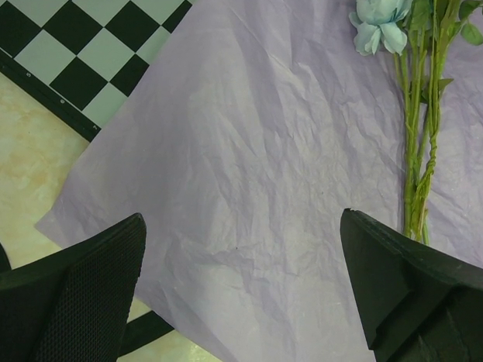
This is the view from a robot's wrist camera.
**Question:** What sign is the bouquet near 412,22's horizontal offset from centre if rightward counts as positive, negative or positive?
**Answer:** Positive.

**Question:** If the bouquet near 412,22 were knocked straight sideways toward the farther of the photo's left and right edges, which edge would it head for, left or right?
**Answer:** Left.

